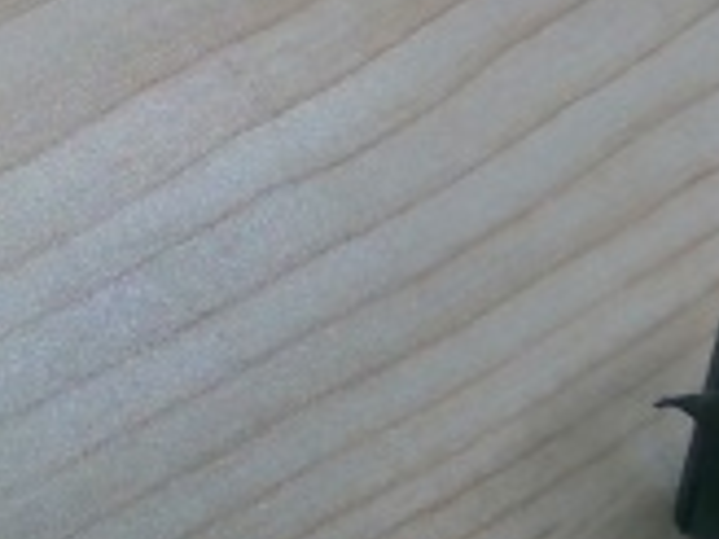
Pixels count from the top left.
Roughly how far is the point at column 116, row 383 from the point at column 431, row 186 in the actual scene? 4.4 cm
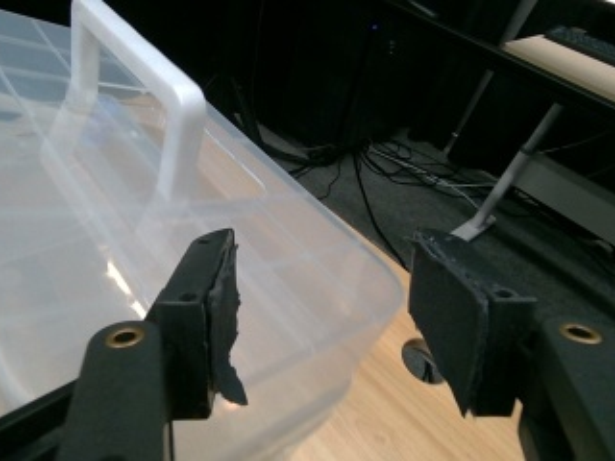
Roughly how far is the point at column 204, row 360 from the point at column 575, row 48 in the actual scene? 143.3 cm
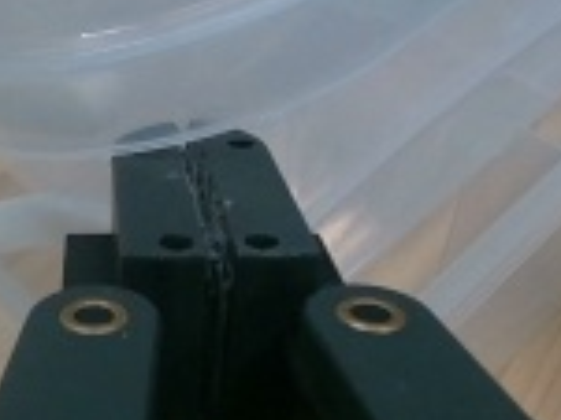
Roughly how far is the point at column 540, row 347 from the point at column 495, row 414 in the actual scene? 20.0 cm
